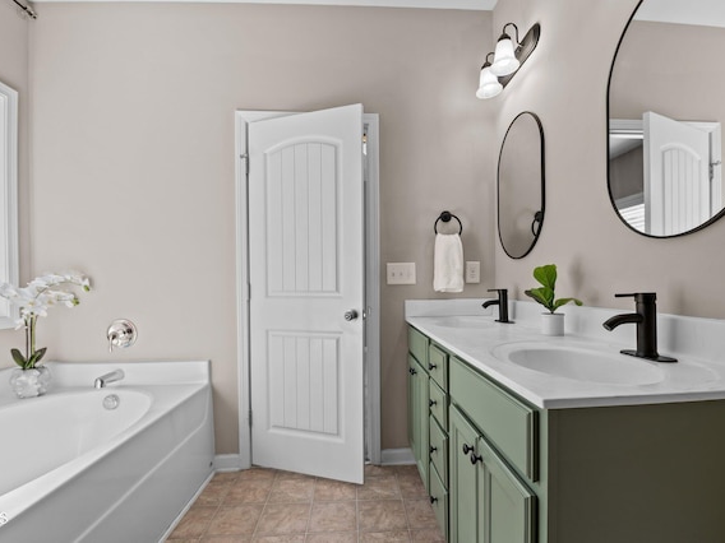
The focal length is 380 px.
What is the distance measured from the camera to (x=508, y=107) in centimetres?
206

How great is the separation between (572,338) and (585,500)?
2.41 feet

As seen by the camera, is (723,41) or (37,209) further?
(37,209)

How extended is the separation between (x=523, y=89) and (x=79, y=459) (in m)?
2.37

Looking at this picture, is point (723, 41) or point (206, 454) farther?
point (206, 454)

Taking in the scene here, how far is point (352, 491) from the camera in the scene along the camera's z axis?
1.93 m

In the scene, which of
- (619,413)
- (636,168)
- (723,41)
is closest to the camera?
(619,413)

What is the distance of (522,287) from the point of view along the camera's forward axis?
1899mm

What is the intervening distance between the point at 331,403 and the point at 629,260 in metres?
1.52

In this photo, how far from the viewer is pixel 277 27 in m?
2.21

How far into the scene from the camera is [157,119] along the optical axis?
7.20ft

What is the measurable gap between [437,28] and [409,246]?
4.21ft

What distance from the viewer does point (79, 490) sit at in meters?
1.19

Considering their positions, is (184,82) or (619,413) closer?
(619,413)

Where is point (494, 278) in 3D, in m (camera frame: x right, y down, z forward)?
(0.78, 0.04, 2.22)

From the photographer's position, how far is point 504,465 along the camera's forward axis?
34.9 inches

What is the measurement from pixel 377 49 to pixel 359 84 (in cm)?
23

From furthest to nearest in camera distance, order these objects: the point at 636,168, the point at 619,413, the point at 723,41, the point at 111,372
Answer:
the point at 111,372, the point at 636,168, the point at 723,41, the point at 619,413

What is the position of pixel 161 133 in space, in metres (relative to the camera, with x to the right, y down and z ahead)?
(-1.13, -0.78, 2.19)

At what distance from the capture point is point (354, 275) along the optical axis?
199cm

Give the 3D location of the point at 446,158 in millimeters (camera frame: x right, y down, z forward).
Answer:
(493, -661, 2228)

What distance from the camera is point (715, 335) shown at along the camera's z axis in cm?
89

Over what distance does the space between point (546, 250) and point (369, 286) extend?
0.95 metres
